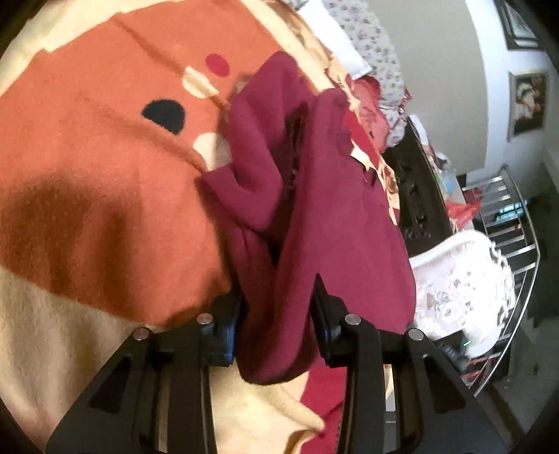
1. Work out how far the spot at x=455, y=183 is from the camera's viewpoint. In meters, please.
roughly 1.571 m
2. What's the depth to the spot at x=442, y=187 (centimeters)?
roughly 105.5 cm
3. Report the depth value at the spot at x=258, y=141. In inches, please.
roughly 4.3 in
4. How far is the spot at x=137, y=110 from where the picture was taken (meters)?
roughly 0.084 m
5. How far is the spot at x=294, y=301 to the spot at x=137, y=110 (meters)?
roughly 0.122 m
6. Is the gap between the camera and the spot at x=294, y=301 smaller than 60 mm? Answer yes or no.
no
